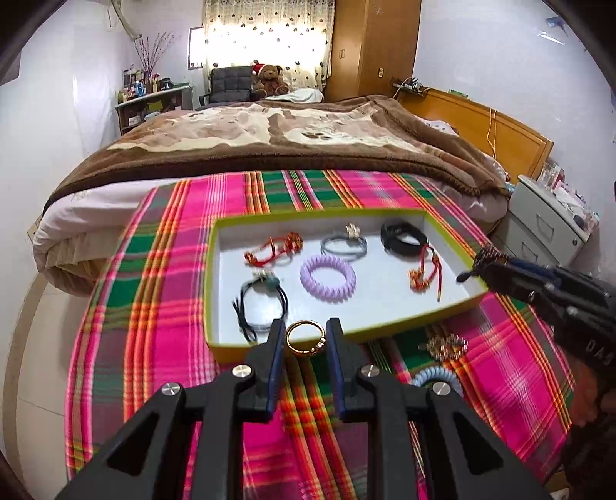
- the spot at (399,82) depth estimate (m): 1.50
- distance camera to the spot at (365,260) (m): 0.25
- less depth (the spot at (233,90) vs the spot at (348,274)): spot at (348,274)
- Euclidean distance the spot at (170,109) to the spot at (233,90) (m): 0.66
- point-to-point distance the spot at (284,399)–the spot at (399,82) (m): 2.34
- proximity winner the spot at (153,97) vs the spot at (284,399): spot at (284,399)
